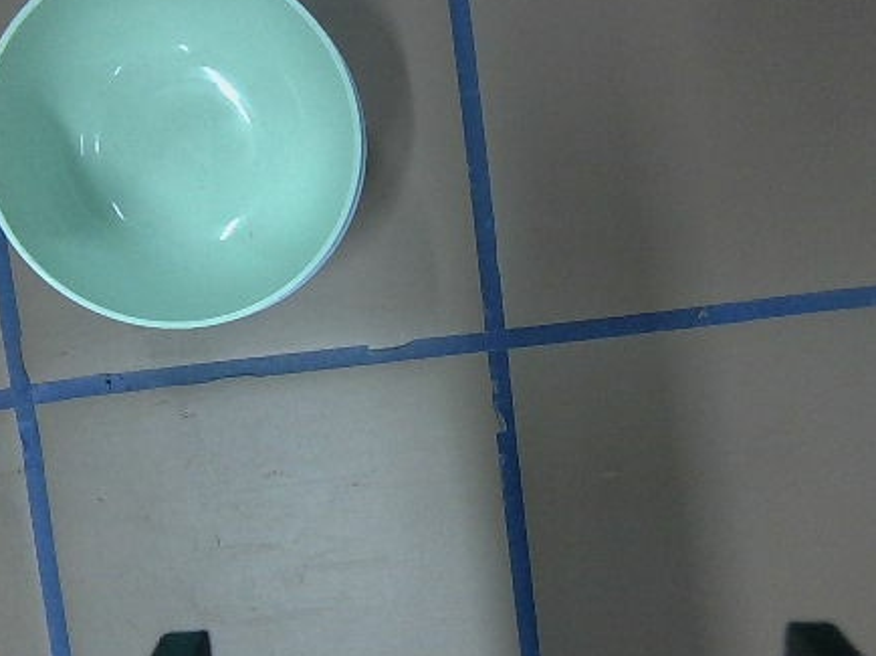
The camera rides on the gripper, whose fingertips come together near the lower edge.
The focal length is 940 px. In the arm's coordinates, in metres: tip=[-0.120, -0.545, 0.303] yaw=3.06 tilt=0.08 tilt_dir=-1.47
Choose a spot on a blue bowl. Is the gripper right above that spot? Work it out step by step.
Blue bowl: at (348, 196)
Spot straight below the gripper: (459, 405)
Offset right in the image ~ -0.045 m
Offset up in the image ~ 0.099 m
Image right, in the arm's axes = (cos(yaw), sin(yaw)) = (cos(3.06), sin(3.06)) = (-0.997, 0.082)
Image up, in the arm's axes = (-sin(yaw), cos(yaw)) = (-0.082, -0.997)
Move = offset right * image right + offset up * image up = -0.045 * (-0.997, 0.082) + 0.099 * (-0.082, -0.997) = (0.037, -0.102) m
Goal = tip + move = (-0.120, -0.545) + (0.037, -0.102) = (-0.083, -0.647) m
Length of the move = sqrt(0.037**2 + (-0.102)**2) = 0.109 m
Lined up (within 0.02 m)? 0.109 >= 0.02, so no
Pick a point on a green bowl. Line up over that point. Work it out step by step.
Green bowl: at (162, 136)
Spot straight below the gripper: (459, 405)
Offset right in the image ~ -0.138 m
Offset up in the image ~ 0.135 m
Image right, in the arm's axes = (cos(yaw), sin(yaw)) = (cos(3.06), sin(3.06)) = (-0.997, 0.082)
Image up, in the arm's axes = (-sin(yaw), cos(yaw)) = (-0.082, -0.997)
Move = offset right * image right + offset up * image up = -0.138 * (-0.997, 0.082) + 0.135 * (-0.082, -0.997) = (0.127, -0.146) m
Goal = tip + move = (-0.120, -0.545) + (0.127, -0.146) = (0.007, -0.691) m
Length of the move = sqrt(0.127**2 + (-0.146)**2) = 0.194 m
Lined up to begin with (within 0.02 m)? 0.194 >= 0.02, so no
